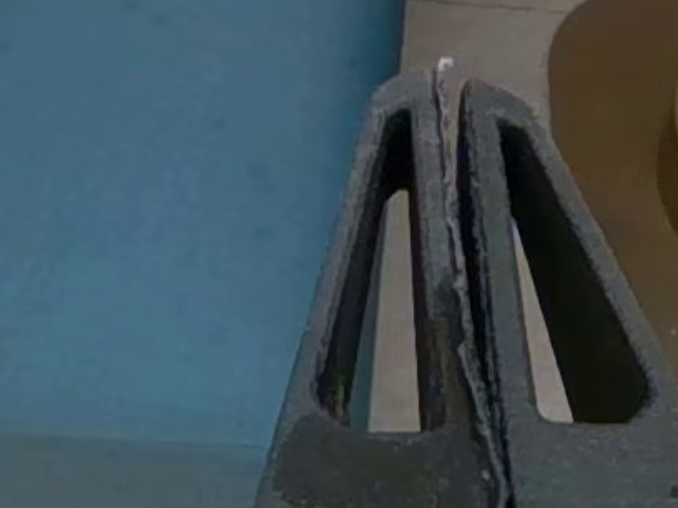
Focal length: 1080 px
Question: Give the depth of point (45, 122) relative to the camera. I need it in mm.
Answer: 680 millimetres.

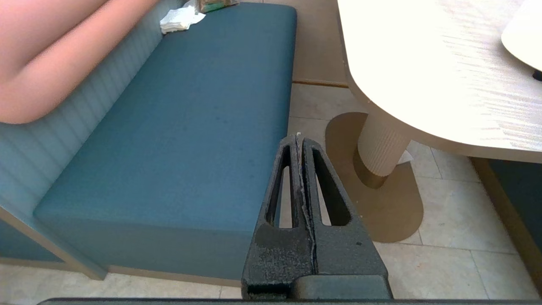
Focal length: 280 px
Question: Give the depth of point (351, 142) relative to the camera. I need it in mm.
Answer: 1379 millimetres.

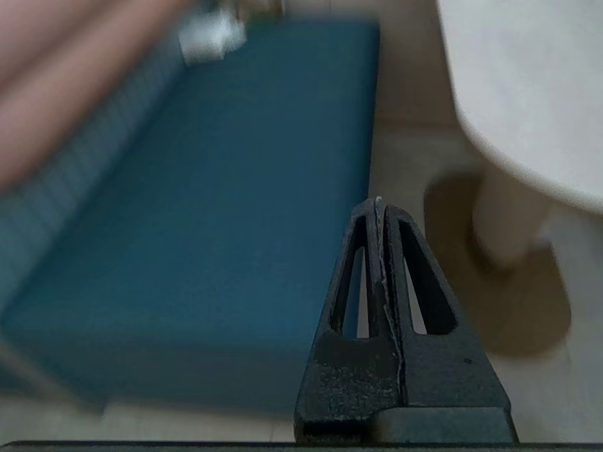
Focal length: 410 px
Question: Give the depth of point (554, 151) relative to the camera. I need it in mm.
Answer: 368 millimetres.

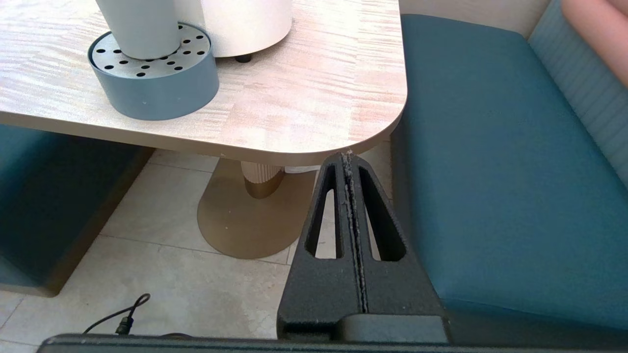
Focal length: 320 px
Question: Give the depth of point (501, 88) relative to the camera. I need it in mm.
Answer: 934 millimetres.

